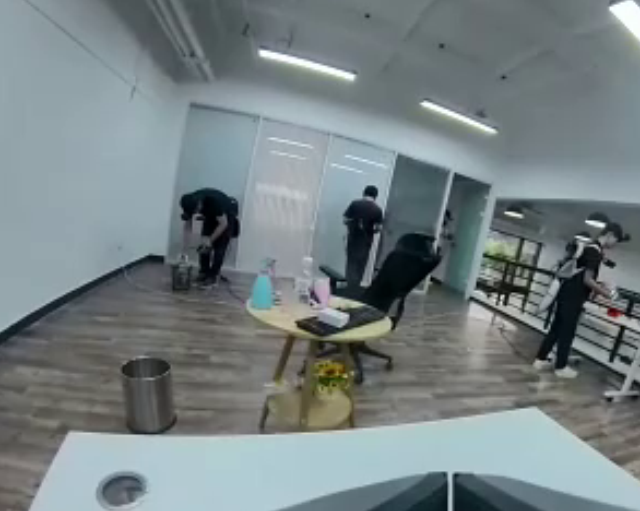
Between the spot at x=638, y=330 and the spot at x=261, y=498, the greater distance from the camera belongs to the spot at x=638, y=330.
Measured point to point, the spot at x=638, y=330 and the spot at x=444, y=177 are 4.20 m apart.
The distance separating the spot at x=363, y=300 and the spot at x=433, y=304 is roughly 3.22 m.
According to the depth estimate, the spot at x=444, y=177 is 5.59 m from the camera.
